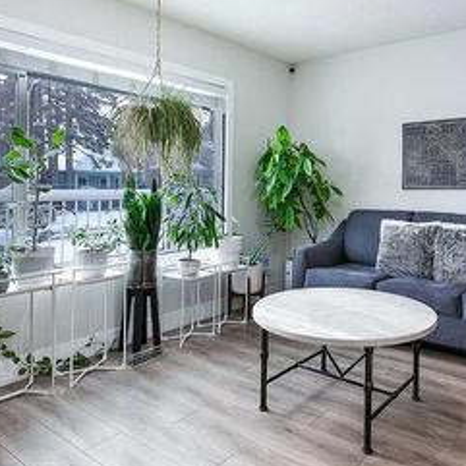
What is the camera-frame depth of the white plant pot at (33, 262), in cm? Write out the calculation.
Edge pixels: (12, 266), (54, 258)
Actual size parallel to the image plane ~ 24.3 cm
Apparent size = sqrt((54 - 12)**2 + (266 - 258)**2) = 43 px
Focal length ~ 430 px
Distance from the camera = focal length * actual size / apparent size = 430 * 24.3 / 43 = 243.0 cm
